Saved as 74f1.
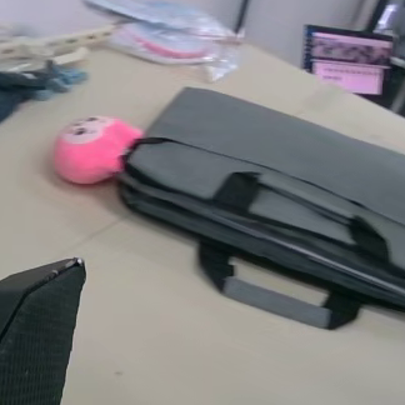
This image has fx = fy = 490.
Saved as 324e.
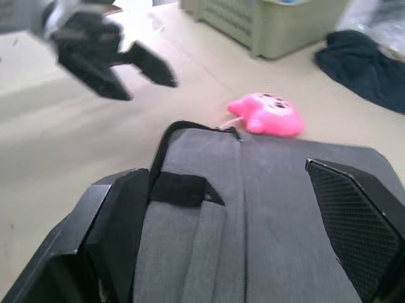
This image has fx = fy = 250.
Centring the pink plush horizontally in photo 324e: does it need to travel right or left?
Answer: Left.
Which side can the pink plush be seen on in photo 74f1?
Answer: Left.
